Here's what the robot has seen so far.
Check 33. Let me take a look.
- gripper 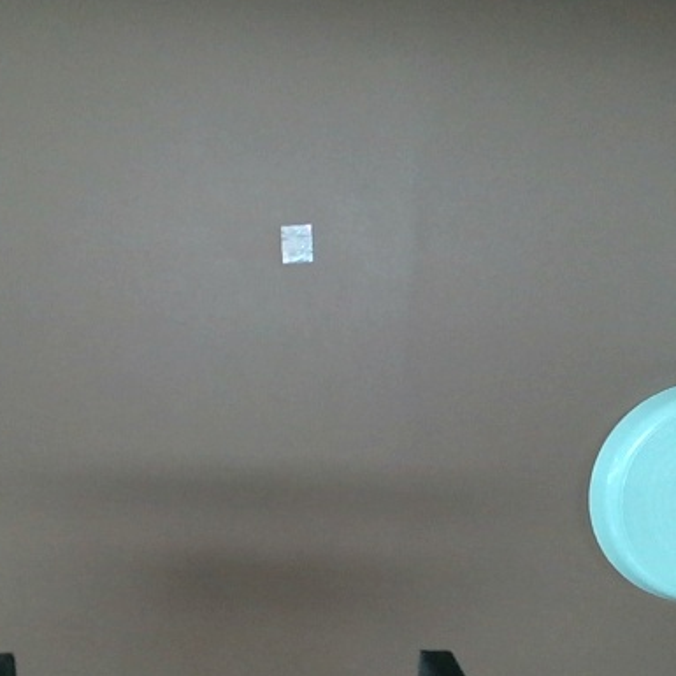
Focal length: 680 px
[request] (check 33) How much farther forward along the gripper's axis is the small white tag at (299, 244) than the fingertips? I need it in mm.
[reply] About 382 mm along the axis.
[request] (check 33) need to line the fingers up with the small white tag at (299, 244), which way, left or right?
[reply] It's right for the small white tag at (299, 244).
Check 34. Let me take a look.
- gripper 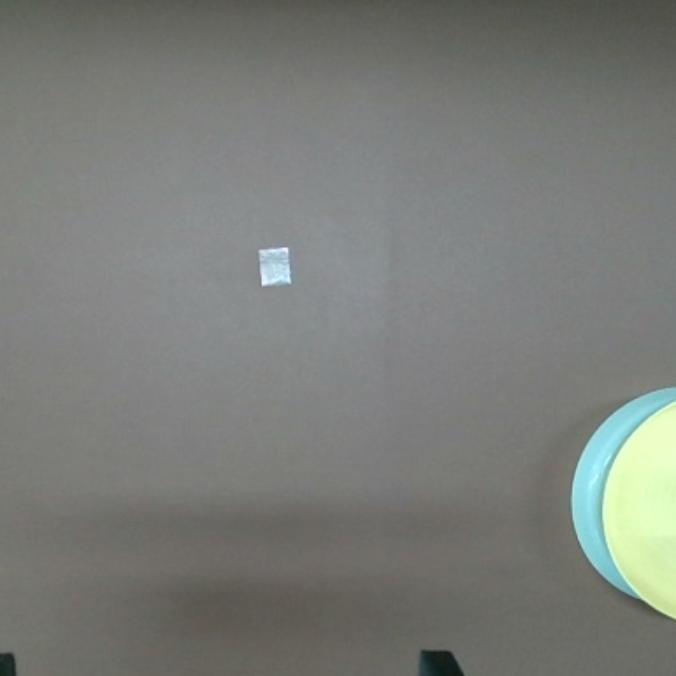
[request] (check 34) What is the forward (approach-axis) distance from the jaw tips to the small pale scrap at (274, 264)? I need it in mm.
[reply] 397 mm or so.
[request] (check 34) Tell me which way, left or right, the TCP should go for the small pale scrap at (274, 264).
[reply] My answer: right.
